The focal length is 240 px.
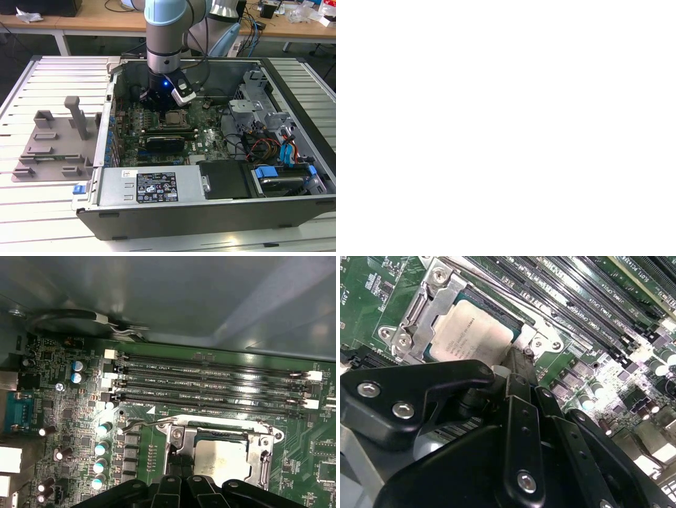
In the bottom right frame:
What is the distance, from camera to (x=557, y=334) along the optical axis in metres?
0.154

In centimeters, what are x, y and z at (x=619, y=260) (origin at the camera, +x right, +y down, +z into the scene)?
(6.2, -6.8, 13.3)

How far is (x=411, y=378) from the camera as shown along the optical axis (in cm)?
8.3

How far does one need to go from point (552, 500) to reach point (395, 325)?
0.443 feet

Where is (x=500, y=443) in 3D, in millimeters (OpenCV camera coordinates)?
(-3, 20, 79)

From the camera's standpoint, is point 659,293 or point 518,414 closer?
point 518,414

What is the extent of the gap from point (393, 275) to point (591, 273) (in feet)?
0.372

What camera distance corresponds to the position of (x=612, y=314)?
0.147 m

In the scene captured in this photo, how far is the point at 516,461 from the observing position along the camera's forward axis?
69 mm

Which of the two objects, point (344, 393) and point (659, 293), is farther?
point (659, 293)

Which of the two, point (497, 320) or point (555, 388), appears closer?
point (497, 320)

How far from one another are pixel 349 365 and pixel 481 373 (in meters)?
0.094

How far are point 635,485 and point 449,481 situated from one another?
0.225ft

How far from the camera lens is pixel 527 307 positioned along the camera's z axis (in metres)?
0.145

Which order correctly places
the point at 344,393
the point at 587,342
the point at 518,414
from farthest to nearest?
the point at 587,342, the point at 518,414, the point at 344,393

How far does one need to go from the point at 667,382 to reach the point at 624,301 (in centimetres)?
6.7

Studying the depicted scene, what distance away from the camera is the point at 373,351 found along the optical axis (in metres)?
0.157

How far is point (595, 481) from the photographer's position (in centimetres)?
7.6

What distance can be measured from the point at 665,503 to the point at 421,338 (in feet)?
0.469

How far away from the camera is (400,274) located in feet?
0.440

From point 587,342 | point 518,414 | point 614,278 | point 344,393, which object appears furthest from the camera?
point 587,342

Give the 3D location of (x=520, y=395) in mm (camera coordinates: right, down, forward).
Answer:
(6, 6, 114)

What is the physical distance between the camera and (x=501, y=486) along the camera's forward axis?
62mm
